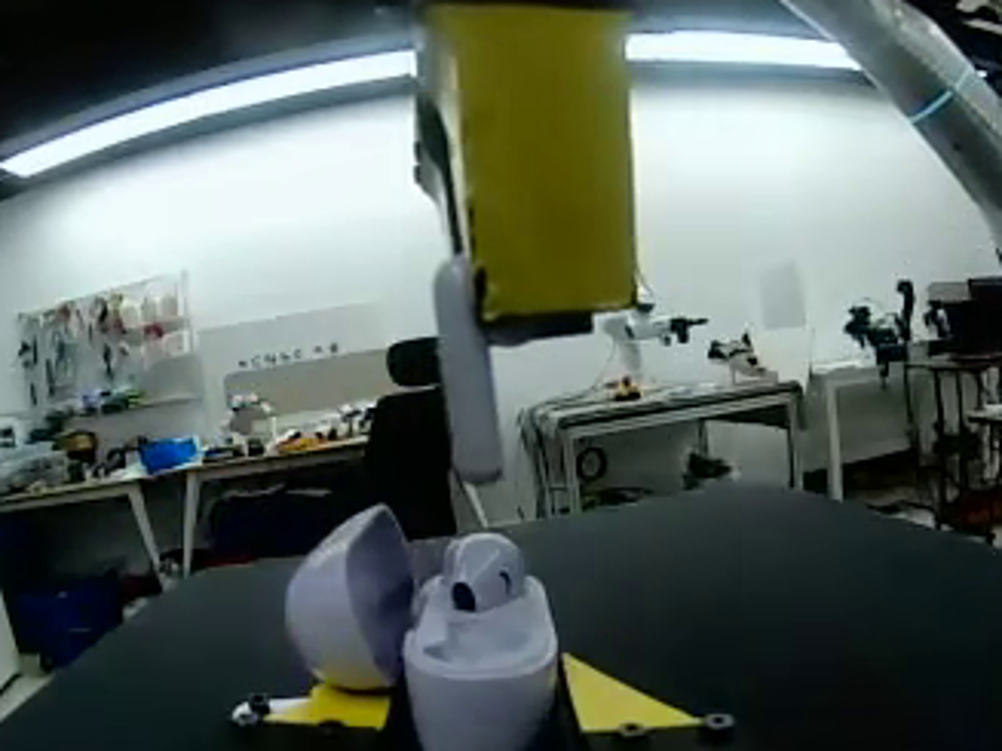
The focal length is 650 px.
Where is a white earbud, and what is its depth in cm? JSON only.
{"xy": [470, 375], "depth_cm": 8.6}
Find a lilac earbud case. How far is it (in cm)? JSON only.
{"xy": [479, 706], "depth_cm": 8.6}
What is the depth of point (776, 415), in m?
2.47
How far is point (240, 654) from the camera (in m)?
0.42
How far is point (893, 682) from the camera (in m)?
0.25
